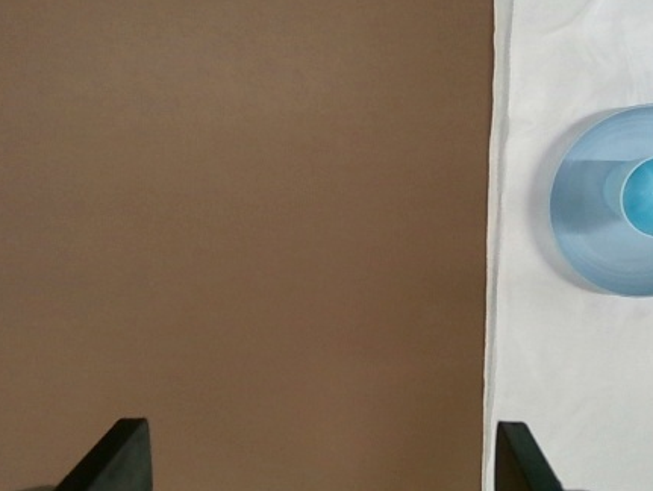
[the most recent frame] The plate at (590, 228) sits twenty-four inches from the camera.
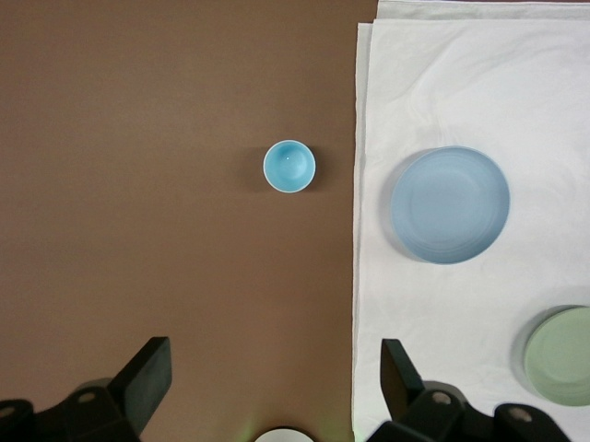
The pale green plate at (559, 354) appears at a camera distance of twenty-six inches.
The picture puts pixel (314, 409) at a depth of twenty-seven inches.
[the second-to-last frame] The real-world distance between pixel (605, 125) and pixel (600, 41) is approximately three inches.
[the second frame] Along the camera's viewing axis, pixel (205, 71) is twenty-three inches out.
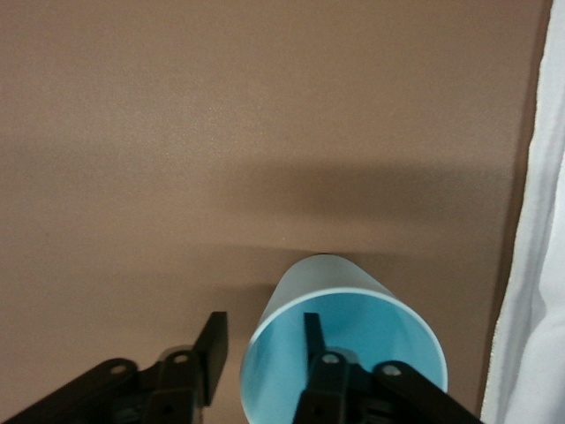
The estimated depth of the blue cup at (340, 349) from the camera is five inches.
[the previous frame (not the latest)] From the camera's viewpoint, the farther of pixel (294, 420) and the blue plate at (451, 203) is pixel (294, 420).
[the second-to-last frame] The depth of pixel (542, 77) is twenty-two inches.
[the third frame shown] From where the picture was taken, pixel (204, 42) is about seven inches away.
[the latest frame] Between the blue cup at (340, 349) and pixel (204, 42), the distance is seven inches.
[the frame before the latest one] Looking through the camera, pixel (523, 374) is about twenty-six inches away.
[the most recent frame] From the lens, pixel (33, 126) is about eight inches away.
